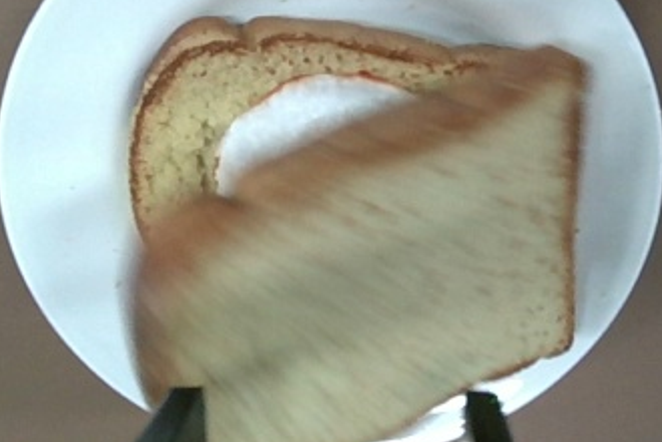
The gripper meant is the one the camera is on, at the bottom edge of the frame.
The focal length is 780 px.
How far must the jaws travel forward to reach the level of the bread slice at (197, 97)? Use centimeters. 9.4 centimeters.
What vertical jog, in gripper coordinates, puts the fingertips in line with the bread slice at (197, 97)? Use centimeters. Up 6.6 centimeters.
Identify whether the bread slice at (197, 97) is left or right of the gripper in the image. Left.
